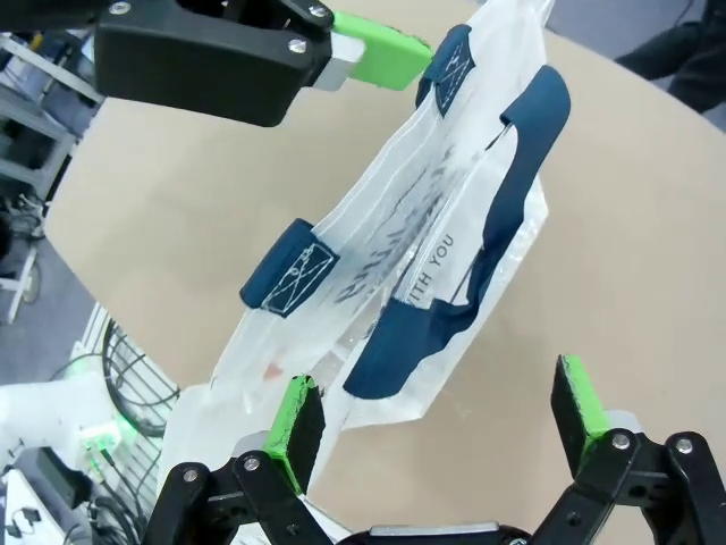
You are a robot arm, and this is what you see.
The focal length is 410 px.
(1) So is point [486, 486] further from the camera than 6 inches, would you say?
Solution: yes
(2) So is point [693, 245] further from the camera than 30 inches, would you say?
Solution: no
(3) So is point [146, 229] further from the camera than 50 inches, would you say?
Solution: no
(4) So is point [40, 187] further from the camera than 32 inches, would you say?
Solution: yes
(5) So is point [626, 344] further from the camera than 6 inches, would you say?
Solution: yes
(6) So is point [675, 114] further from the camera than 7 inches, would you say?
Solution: yes
